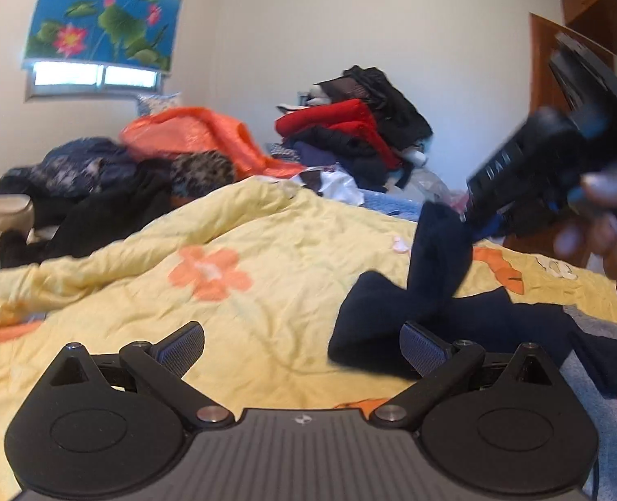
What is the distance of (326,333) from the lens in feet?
0.755

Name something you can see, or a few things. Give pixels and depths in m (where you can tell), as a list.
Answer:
- yellow quilt (242,306): 0.249 m
- small dark garment (437,306)
- lotus-patterned blind (103,21)

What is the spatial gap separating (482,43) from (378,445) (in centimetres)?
253.6

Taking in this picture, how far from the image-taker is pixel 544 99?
4.954 ft

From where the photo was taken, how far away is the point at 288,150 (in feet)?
4.900

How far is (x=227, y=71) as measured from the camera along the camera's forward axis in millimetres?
2217

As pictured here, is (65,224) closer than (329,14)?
Yes

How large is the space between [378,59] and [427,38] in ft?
1.415

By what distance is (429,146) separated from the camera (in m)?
1.968

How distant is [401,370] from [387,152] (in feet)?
5.003

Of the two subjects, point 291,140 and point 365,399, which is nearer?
point 365,399

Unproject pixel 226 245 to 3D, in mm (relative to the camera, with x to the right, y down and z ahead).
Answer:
(-96, -6, 348)

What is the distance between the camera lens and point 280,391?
17.0cm

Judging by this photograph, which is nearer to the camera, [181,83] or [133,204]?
[133,204]

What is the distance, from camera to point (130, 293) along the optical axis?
0.234 m

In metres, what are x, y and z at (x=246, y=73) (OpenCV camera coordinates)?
(-0.509, -1.466, 2.179)

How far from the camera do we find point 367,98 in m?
1.511

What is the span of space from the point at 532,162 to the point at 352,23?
7.863 ft
